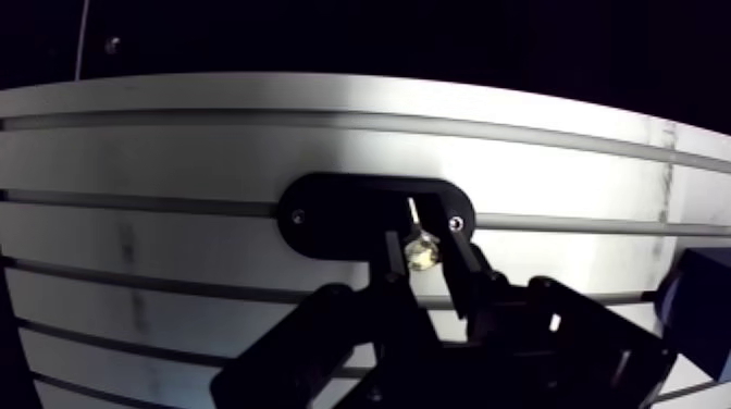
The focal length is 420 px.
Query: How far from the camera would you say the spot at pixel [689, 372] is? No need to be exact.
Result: Approximately 25 centimetres
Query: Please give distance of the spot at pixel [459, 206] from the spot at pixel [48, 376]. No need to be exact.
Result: Approximately 33 centimetres
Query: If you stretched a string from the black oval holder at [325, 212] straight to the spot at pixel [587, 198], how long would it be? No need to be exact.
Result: Approximately 16 centimetres
